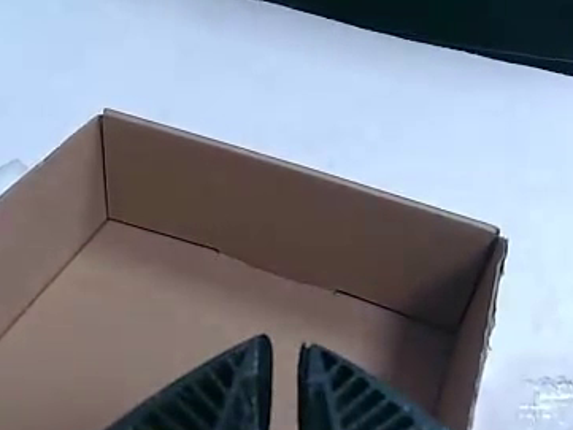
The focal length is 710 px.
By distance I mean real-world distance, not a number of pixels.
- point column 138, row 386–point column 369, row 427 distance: 14.5 cm
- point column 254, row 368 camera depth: 12.5 cm
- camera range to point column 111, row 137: 26.8 cm
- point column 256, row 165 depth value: 25.1 cm
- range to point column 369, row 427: 10.6 cm
